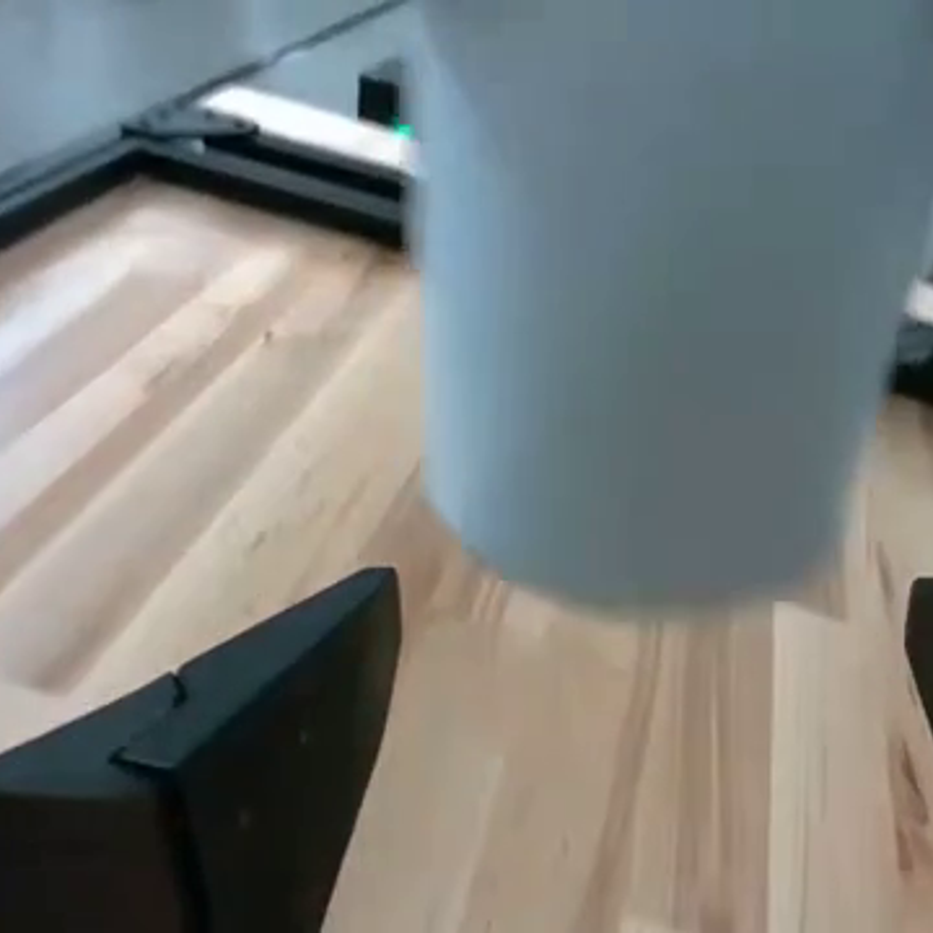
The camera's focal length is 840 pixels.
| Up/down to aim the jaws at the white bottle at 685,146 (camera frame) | up |
